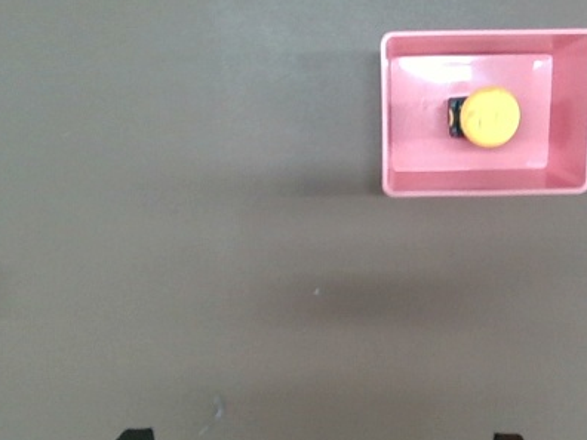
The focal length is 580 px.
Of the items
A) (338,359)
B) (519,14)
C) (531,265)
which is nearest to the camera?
(519,14)

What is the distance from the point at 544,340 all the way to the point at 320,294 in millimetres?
198

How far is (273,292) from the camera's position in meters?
0.490

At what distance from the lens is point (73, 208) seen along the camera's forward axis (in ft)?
1.625

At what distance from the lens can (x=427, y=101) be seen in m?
0.444

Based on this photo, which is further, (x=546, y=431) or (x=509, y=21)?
(x=546, y=431)

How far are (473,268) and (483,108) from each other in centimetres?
15.5

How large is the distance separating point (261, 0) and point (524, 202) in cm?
26.1

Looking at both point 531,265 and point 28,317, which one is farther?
point 28,317

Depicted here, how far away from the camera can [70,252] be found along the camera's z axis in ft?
1.651

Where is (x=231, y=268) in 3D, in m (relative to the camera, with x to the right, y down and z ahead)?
(-0.050, 0.041, 0.490)

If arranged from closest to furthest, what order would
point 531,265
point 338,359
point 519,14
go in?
point 519,14, point 531,265, point 338,359

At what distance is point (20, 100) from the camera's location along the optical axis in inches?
19.04

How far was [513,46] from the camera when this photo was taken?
40.3 centimetres

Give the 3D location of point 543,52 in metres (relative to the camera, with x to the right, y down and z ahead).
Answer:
(0.191, -0.129, 0.422)

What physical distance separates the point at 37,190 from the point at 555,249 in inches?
16.90

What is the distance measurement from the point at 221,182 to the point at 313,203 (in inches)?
3.00

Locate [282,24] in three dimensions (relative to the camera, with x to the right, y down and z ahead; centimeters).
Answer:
(-0.7, -15.0, 44.9)

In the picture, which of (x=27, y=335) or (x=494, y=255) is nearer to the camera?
(x=494, y=255)

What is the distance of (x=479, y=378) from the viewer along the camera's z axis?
19.03 inches

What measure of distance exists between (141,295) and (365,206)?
204mm

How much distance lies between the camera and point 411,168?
1.500 feet

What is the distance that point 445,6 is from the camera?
0.432 meters
